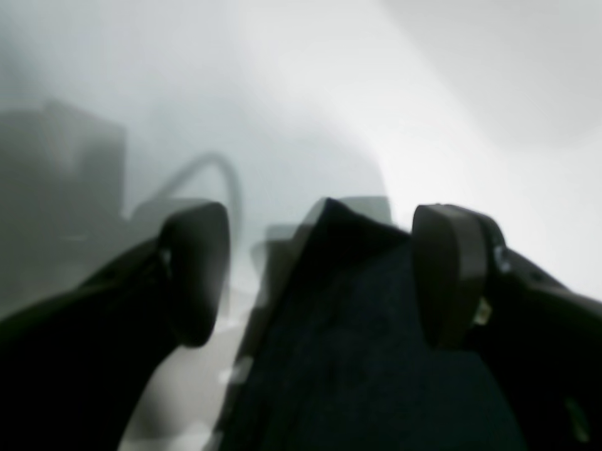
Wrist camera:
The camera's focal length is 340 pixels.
What is the distance between the camera and the spot at [444, 162]? A rough figure will do. roughly 12 cm
i need the depth for the spot at [425, 168]
A rough figure will do. roughly 12 cm
Is the spot at [233, 101] more distant from the camera than 7 cm? yes
What depth would a depth sensor at the camera report for the spot at [206, 165]? A rough figure will do. roughly 11 cm
Tell me the distance from the viewpoint to the spot at [298, 32]. A rough figure will do. roughly 11 cm
Looking at this photo, what's the depth of the spot at [251, 414]? A rough figure will do. roughly 13 cm
9 cm — is the spot at [586, 123] closer than that to the camera? no
